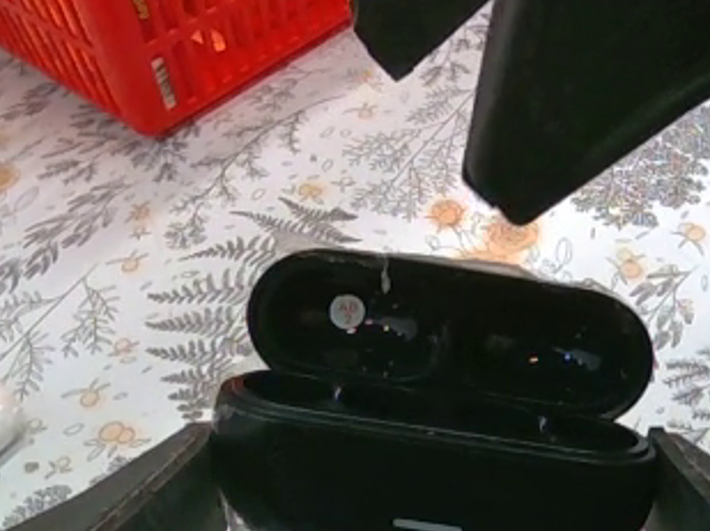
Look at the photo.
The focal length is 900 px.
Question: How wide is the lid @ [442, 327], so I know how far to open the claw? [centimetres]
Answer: Approximately 2.1 centimetres.

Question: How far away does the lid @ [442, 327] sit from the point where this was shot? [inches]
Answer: Approximately 5.6 inches.

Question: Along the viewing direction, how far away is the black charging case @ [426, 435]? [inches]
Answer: Approximately 4.9 inches.

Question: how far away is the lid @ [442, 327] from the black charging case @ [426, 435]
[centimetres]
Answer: Approximately 2.3 centimetres.

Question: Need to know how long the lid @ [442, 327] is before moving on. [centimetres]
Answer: Approximately 6.4 centimetres.

